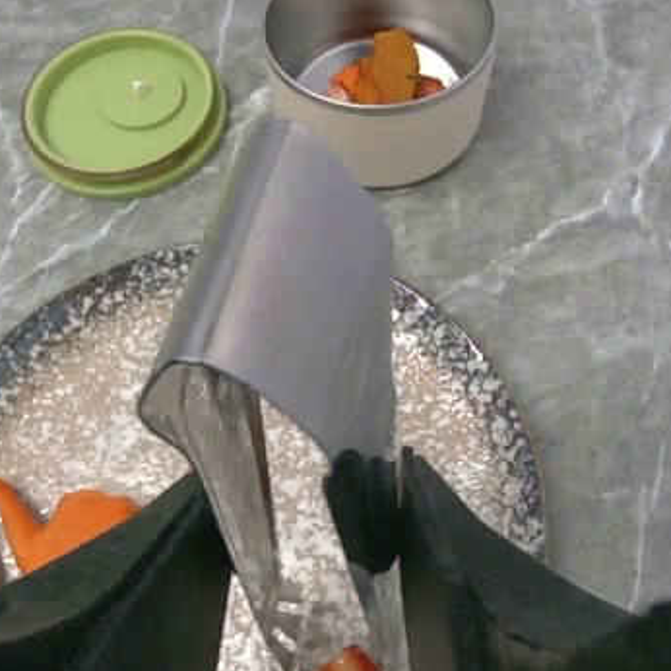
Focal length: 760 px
From the fingertips, the distance to the plate at 41,417 comes to 242 mm.
To bring the tool in line with the lid at 127,111, nudge it left.
Only counting the approach direction, the lid at 127,111 is forward of the fingertip plane by 300 mm.
